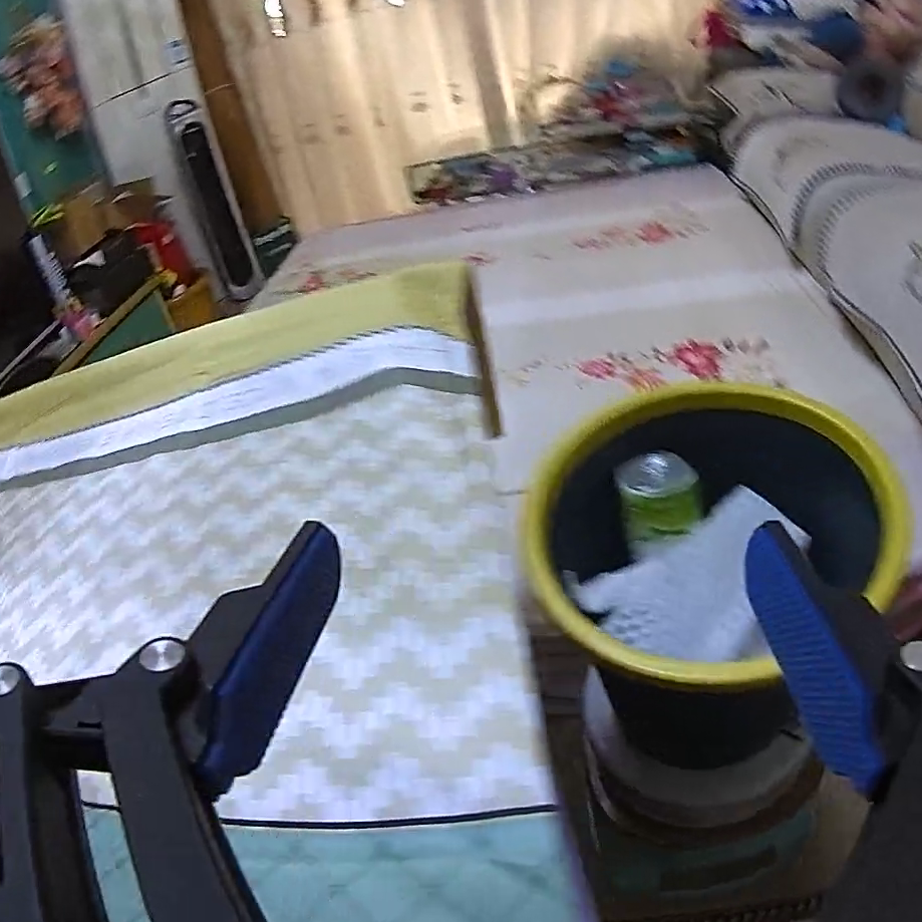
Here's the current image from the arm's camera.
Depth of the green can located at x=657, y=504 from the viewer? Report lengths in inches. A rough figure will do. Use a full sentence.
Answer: From the lens, the green can located at x=657, y=504 is about 15 in away.
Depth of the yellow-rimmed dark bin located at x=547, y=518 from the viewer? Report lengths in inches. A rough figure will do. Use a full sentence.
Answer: From the lens, the yellow-rimmed dark bin located at x=547, y=518 is about 14 in away.
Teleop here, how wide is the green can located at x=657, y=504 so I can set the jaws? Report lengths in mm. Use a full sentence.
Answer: The physical width of the green can located at x=657, y=504 comes out to 55 mm.
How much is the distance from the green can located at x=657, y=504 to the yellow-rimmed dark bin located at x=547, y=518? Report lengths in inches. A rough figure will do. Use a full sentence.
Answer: The distance from the green can located at x=657, y=504 to the yellow-rimmed dark bin located at x=547, y=518 is 3 in.
